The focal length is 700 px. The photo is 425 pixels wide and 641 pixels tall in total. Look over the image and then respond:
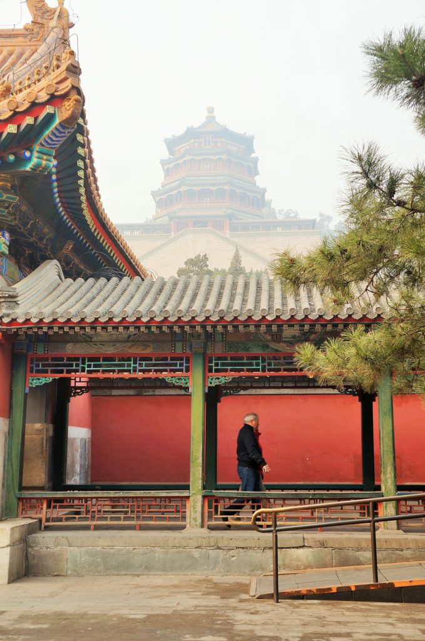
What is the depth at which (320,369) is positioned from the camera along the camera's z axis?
21.4ft

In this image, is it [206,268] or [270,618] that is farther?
[206,268]

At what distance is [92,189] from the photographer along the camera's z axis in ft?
35.1

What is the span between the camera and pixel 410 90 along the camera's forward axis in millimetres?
5660

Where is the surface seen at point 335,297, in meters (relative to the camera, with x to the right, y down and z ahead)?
(1.14, -0.22, 6.51)

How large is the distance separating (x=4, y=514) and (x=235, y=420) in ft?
18.8

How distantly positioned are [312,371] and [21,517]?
4.35 meters

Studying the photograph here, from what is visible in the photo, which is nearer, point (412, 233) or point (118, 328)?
point (412, 233)

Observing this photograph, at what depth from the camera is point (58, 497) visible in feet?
28.4

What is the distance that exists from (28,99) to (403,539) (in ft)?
22.7

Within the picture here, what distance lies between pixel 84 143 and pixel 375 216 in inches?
205

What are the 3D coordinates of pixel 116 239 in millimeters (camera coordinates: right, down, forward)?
(-1750, -1481, 12867)

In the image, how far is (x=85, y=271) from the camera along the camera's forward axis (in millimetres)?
13469

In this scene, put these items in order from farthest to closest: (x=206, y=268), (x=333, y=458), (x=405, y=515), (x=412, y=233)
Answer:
1. (x=206, y=268)
2. (x=333, y=458)
3. (x=405, y=515)
4. (x=412, y=233)

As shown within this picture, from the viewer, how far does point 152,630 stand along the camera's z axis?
5656 millimetres

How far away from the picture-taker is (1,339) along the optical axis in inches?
342

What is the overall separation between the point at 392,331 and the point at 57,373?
472 cm

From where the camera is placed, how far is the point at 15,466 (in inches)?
345

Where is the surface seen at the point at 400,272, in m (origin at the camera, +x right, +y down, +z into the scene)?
(1.68, -0.43, 6.31)

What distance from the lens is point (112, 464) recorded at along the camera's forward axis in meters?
13.4

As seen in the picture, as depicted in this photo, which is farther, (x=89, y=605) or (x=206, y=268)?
(x=206, y=268)

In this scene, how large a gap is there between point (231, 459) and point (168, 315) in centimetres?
591

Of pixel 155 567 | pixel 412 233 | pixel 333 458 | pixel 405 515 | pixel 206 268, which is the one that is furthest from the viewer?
pixel 206 268
